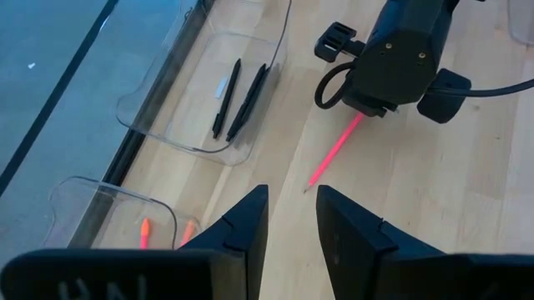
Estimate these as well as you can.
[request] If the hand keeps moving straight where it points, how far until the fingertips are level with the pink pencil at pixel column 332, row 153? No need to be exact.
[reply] Approximately 28 cm.
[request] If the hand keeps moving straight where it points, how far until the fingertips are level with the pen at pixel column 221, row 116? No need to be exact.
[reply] Approximately 33 cm.
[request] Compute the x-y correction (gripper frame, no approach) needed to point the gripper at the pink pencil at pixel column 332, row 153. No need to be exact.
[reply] Right: 8 cm, down: 8 cm.
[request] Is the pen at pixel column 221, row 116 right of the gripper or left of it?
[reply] Left.
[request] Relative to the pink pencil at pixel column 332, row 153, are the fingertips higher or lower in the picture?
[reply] Lower.
